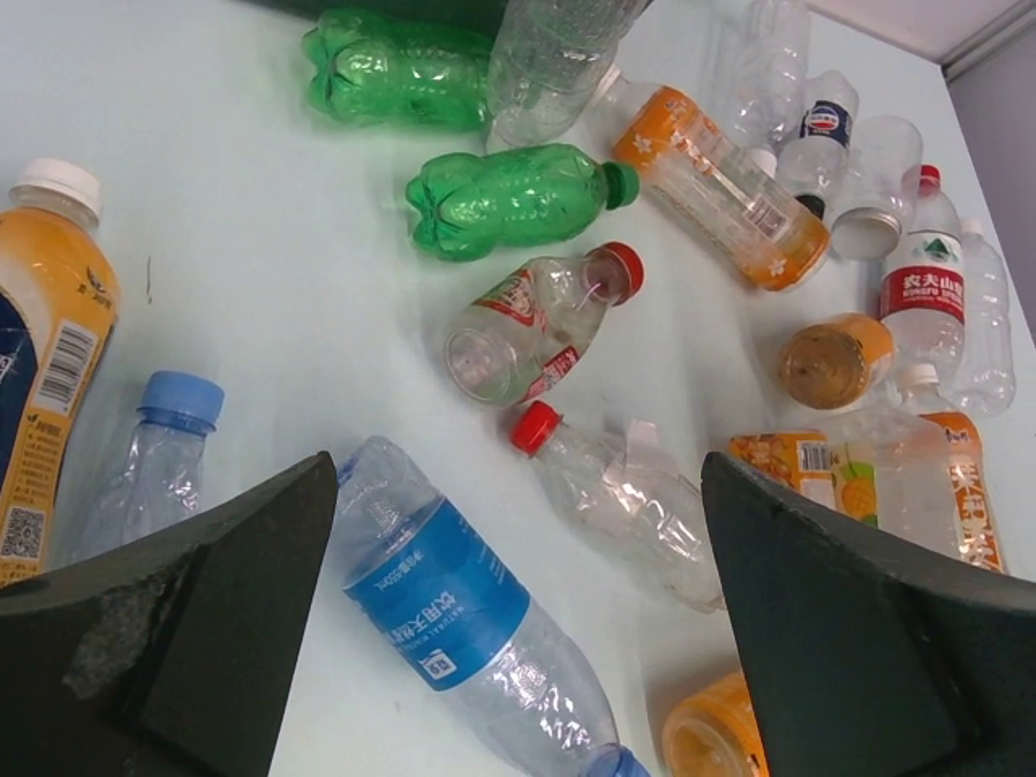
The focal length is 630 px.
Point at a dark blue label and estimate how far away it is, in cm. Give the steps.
Pixel: (444, 599)
Edge pixels: (399, 549), (494, 654)
Span in the image = sqrt((494 - 399)^2 + (654 - 549)^2) = 142 px
True span ≈ 6.3 cm
Distance from the camera = focal length * true span / span in the image = 630 * 6.3 / 142 = 28.0 cm
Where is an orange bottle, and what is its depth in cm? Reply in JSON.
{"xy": [653, 125], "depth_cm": 43.5}
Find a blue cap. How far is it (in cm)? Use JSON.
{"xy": [174, 392], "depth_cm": 27.5}
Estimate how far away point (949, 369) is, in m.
0.528
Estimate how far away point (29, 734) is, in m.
0.062
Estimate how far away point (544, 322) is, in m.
0.361
